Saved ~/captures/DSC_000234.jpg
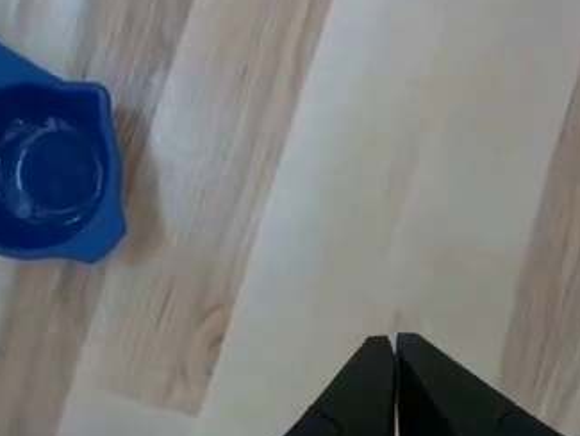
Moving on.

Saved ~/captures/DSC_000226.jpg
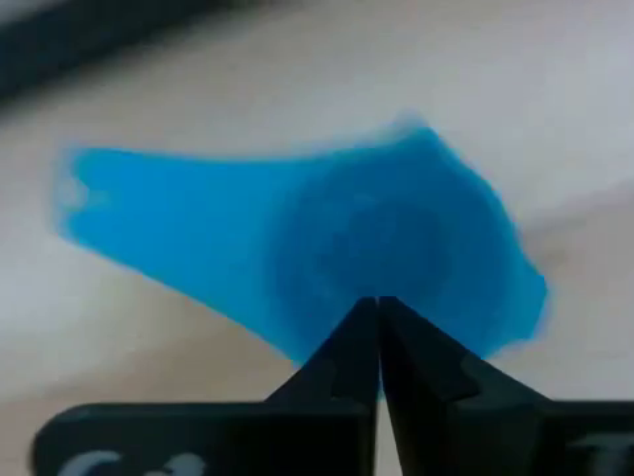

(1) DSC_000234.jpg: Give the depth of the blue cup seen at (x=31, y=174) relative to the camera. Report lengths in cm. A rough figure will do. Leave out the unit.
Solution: 19
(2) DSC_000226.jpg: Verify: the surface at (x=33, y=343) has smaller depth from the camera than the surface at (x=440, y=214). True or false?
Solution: false
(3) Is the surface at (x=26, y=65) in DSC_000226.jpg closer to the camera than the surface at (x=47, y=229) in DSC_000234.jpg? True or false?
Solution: true
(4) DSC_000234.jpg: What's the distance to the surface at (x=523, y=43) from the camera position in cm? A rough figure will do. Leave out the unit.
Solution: 20
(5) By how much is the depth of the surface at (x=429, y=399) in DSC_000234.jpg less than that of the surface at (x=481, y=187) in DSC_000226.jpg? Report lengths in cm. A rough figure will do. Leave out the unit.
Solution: 6
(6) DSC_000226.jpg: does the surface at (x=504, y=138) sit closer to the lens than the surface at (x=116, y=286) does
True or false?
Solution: true
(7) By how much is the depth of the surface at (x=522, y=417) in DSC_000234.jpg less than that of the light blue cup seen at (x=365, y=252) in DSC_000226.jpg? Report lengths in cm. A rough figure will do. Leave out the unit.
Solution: 7
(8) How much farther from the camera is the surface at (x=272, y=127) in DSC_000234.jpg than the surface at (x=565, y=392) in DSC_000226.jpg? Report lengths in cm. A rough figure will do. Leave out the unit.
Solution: 6
